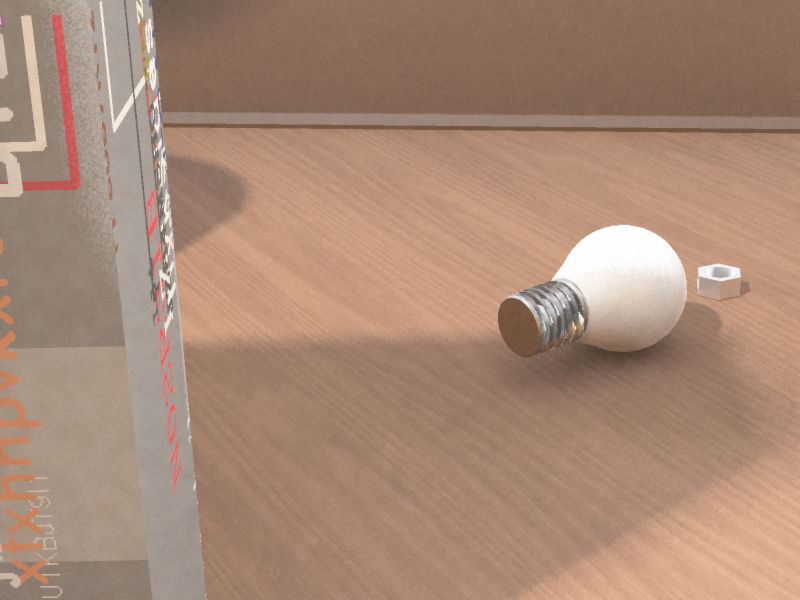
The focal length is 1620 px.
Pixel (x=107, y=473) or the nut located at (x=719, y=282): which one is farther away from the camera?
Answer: the nut located at (x=719, y=282)
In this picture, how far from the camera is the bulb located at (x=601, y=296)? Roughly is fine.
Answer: about 0.34 meters
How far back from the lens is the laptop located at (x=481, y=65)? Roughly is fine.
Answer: about 0.49 meters
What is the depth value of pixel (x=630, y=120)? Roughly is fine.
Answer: about 0.50 meters
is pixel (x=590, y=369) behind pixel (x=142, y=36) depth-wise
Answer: yes
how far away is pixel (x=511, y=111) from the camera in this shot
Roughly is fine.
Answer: about 0.51 meters
